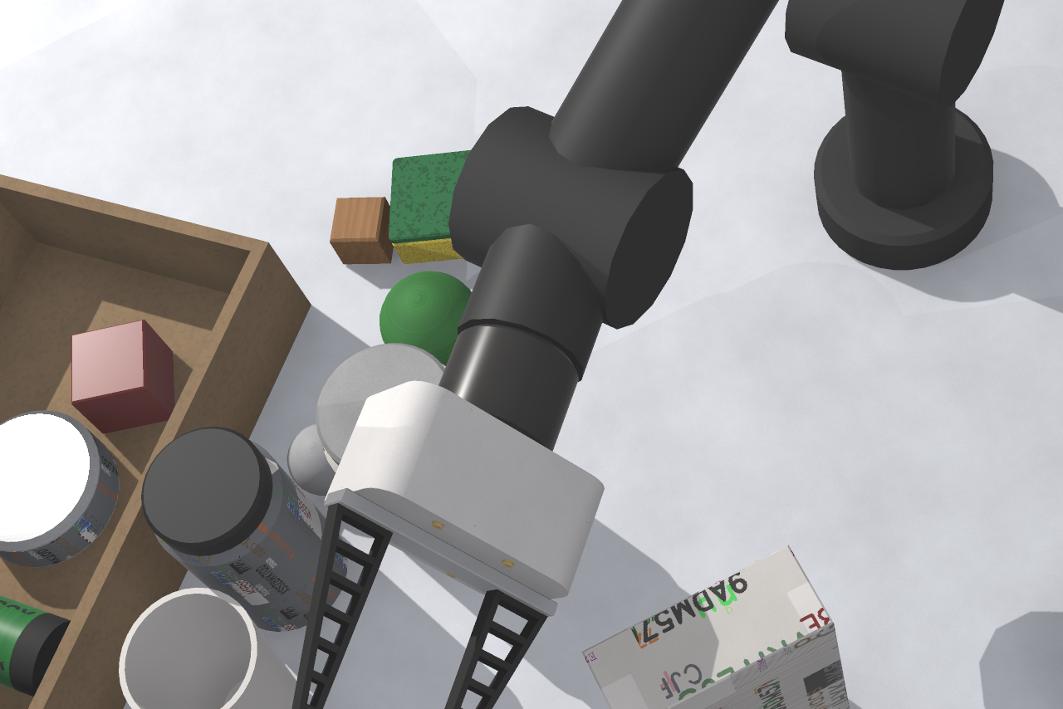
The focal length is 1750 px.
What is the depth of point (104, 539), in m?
0.991
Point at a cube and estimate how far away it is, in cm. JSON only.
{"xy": [122, 376], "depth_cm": 98.3}
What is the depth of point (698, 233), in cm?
100.1
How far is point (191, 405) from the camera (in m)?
0.934
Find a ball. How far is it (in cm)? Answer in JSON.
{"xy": [424, 312], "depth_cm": 95.1}
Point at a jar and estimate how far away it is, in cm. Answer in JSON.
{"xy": [238, 524], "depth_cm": 83.1}
